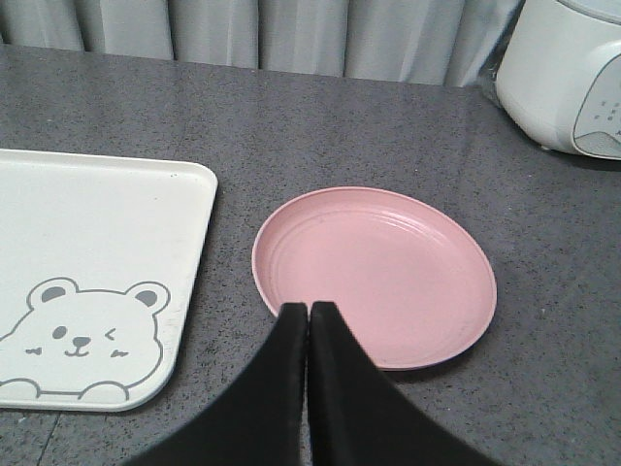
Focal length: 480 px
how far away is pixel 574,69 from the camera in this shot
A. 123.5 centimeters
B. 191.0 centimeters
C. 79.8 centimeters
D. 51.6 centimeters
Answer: D.
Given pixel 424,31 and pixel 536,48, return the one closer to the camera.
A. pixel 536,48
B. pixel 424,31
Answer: A.
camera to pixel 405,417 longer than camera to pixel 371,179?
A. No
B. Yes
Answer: A.
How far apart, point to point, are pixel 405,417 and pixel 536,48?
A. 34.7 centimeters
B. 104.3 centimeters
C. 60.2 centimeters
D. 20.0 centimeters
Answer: C.
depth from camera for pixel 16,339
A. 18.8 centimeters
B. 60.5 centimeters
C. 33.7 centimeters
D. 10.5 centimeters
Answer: C.
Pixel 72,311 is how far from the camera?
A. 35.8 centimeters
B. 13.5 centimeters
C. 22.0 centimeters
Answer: A.
